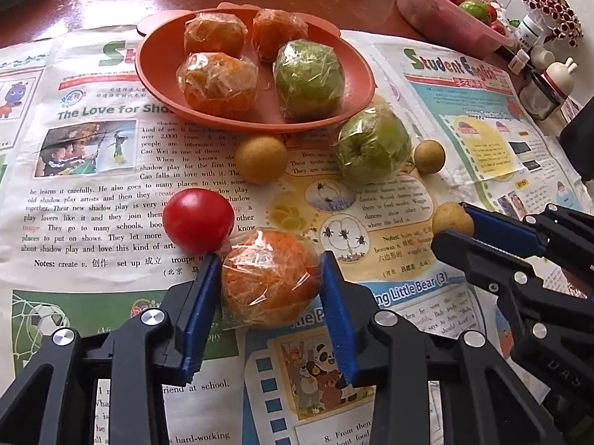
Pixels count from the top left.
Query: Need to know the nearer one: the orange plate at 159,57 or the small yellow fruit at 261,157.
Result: The small yellow fruit.
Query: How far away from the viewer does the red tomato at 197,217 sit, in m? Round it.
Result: 0.12 metres.
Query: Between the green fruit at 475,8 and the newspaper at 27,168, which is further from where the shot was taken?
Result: The green fruit.
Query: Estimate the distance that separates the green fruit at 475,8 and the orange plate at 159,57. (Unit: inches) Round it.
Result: 16 inches.
